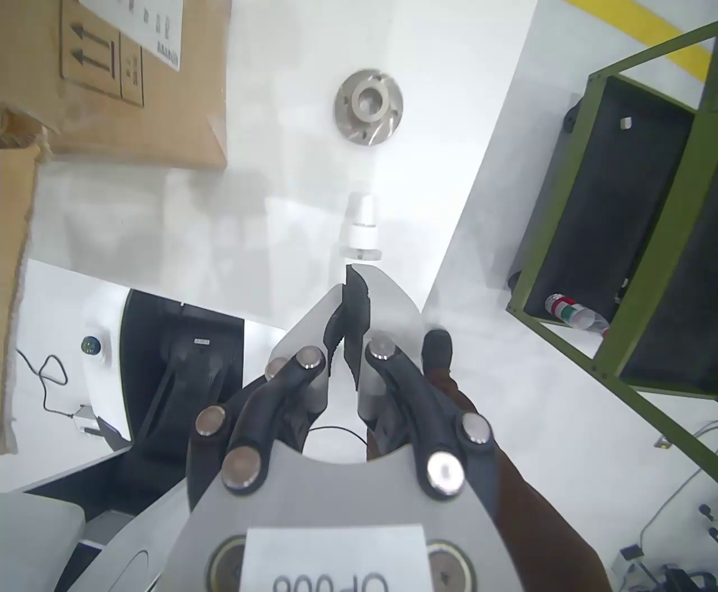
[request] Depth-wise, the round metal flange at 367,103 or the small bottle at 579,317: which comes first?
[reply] round metal flange
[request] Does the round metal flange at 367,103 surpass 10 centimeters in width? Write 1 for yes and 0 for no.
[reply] 0
